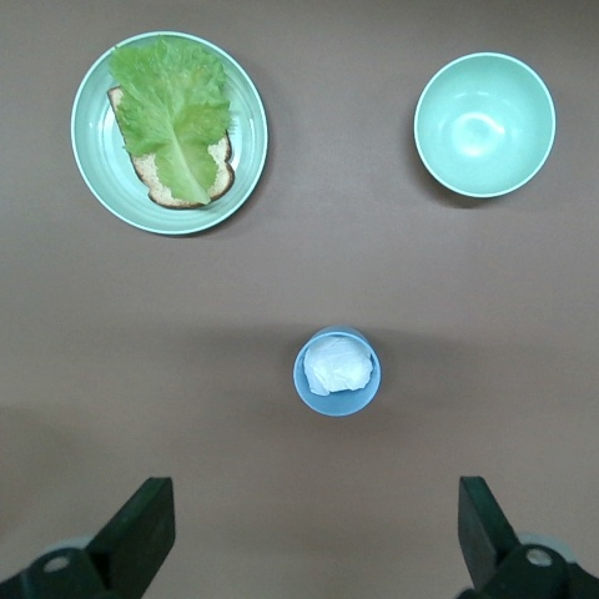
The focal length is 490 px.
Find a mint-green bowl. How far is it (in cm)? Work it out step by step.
Pixel: (484, 119)
Edges: (484, 53), (484, 196)
Size in the image = 196 - 53 = 143 px
Real size ≈ 13.3 cm
Depth = focal length · real size / size in the image = 490 · 13.3 / 143 = 45.6 cm
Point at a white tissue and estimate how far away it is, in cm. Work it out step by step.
Pixel: (337, 365)
Edges: (305, 369), (369, 358)
Size in the image = √((369 - 305)² + (369 - 358)²) = 65 px
Real size ≈ 6.4 cm
Depth = focal length · real size / size in the image = 490 · 6.4 / 65 = 48.2 cm
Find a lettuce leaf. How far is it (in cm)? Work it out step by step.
Pixel: (174, 112)
Edges: (162, 36), (186, 200)
Size in the image = √((186 - 162)² + (200 - 36)²) = 166 px
Real size ≈ 16.3 cm
Depth = focal length · real size / size in the image = 490 · 16.3 / 166 = 48.1 cm
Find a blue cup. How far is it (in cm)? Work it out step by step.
Pixel: (346, 402)
Edges: (306, 403), (368, 341)
Size in the image = √((368 - 306)² + (403 - 341)²) = 88 px
Real size ≈ 8.5 cm
Depth = focal length · real size / size in the image = 490 · 8.5 / 88 = 47.3 cm
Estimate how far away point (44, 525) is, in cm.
56.7
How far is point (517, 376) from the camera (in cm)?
54.4
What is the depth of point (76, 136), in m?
0.488
